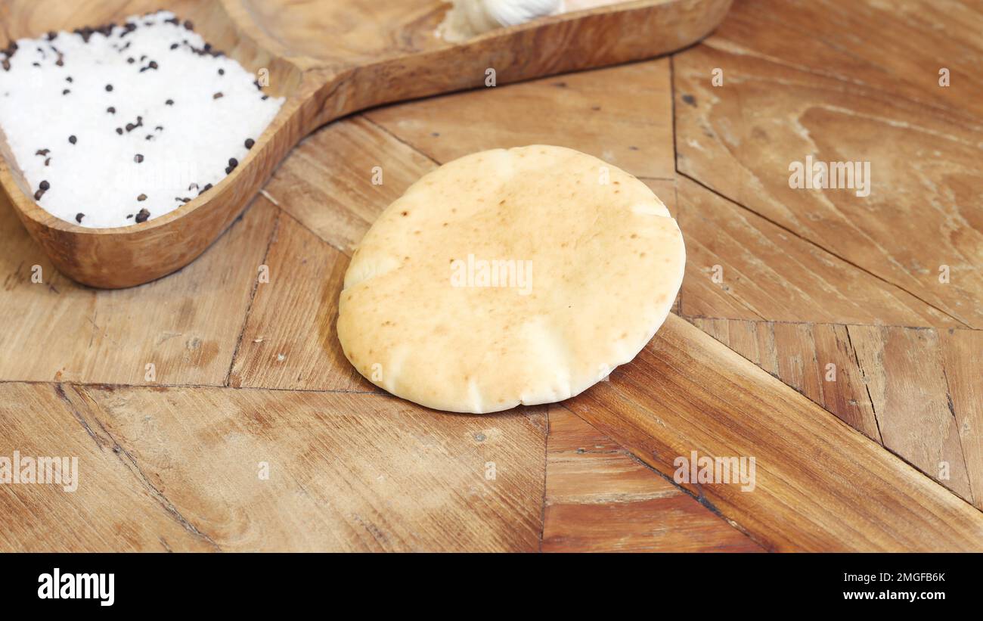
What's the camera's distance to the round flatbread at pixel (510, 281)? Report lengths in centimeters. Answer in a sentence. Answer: The round flatbread at pixel (510, 281) is at a depth of 60.9 centimeters.
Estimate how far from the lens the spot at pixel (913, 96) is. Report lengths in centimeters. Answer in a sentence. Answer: The spot at pixel (913, 96) sits 73.9 centimeters from the camera.
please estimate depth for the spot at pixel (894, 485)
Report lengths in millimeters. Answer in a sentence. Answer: The range from the camera to the spot at pixel (894, 485) is 573 millimeters.
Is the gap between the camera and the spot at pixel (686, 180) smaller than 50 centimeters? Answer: no
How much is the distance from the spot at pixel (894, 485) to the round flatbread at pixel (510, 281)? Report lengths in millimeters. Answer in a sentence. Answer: From the spot at pixel (894, 485) to the round flatbread at pixel (510, 281) it is 189 millimeters.
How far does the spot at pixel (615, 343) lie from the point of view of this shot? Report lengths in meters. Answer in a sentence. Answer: The spot at pixel (615, 343) has a depth from the camera of 0.578 meters.
